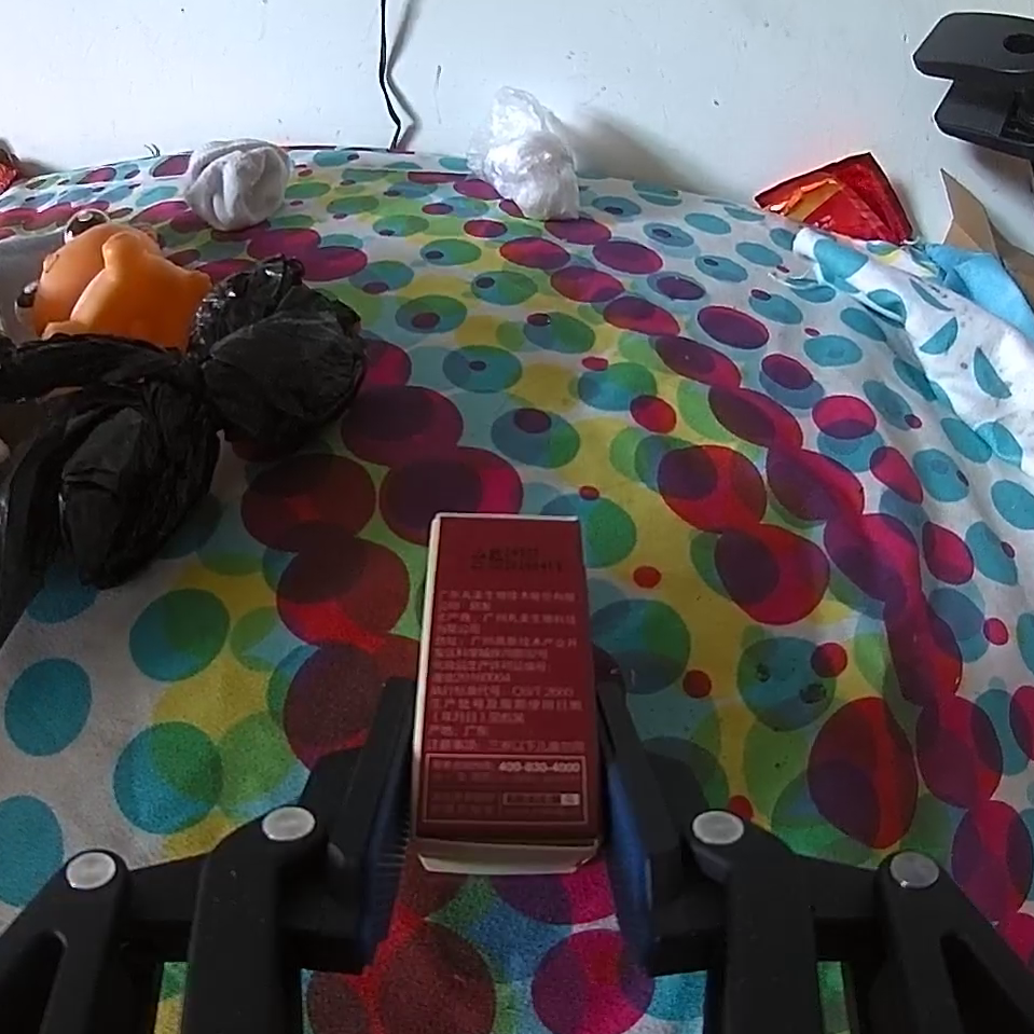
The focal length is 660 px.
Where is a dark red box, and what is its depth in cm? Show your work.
Location: (507, 687)
Edges: (416, 693), (595, 693)
Apparent size = 595 - 416 = 179 px
Physical size ~ 2.8 cm
Distance from the camera = focal length * physical size / apparent size = 660 * 2.8 / 179 = 10.3 cm
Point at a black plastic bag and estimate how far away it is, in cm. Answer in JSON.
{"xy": [165, 417], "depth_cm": 13.5}
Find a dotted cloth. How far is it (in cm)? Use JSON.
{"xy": [726, 471], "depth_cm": 18.0}
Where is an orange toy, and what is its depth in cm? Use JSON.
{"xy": [111, 288], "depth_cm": 15.2}
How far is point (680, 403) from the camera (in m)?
0.194
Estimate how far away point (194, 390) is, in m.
0.141
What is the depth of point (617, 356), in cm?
21.1
